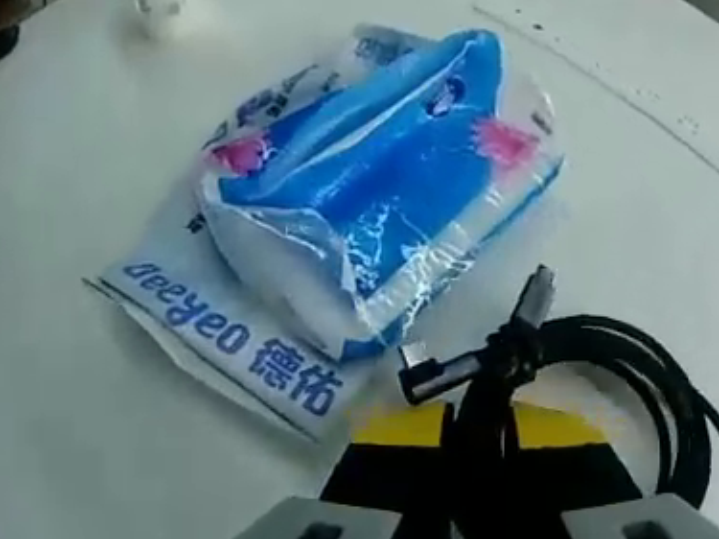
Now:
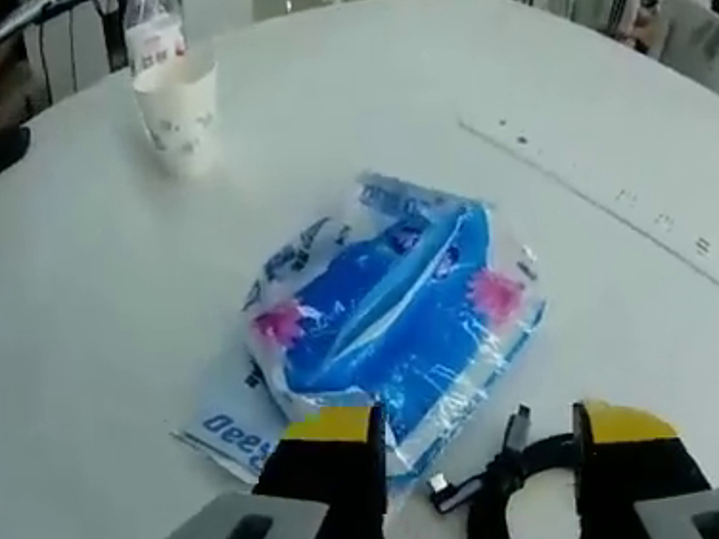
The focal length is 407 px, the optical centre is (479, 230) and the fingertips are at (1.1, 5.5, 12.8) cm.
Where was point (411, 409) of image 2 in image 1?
[387, 258]
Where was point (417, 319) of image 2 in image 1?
[404, 154]
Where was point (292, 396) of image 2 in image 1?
[222, 208]
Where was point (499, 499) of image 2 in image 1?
[501, 391]
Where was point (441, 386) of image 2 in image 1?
[428, 234]
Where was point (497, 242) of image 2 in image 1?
[510, 85]
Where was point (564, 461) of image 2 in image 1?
[581, 349]
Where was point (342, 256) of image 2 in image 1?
[324, 98]
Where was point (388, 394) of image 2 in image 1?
[359, 235]
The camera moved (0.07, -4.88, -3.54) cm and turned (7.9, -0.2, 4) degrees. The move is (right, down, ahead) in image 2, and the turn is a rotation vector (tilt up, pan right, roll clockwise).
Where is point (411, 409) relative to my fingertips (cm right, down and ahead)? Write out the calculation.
Match in image 1: (387, 258)
Lens distortion: too large to triangulate
Depth by eye ≈ 15.9 cm
Right of the camera ≈ -2.9 cm
Down from the camera ≈ 7.6 cm
From the fingertips = (right, down, depth) - fingertips = (-2.9, 7.6, 15.9) - (1.1, 5.5, 12.8) = (-4.0, 2.1, 3.1) cm
Is that point where the fingertips would close? no
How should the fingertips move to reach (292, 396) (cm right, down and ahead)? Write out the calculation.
Match in image 1: (222, 208)
Lens distortion: too large to triangulate
Depth by eye ≈ 13.5 cm
Right of the camera ≈ -7.2 cm
Down from the camera ≈ 6.4 cm
From the fingertips = (right, down, depth) - fingertips = (-7.2, 6.4, 13.5) - (1.1, 5.5, 12.8) = (-8.3, 0.9, 0.7) cm
Is that point where the fingertips would close? no
